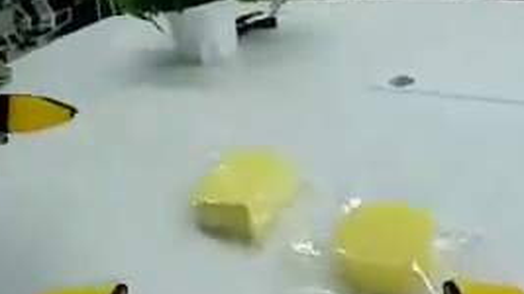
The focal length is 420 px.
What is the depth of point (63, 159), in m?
0.59
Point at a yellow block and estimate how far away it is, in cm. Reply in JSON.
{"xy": [254, 183], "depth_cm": 38.2}
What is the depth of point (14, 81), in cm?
119.2
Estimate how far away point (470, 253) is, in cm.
29.9
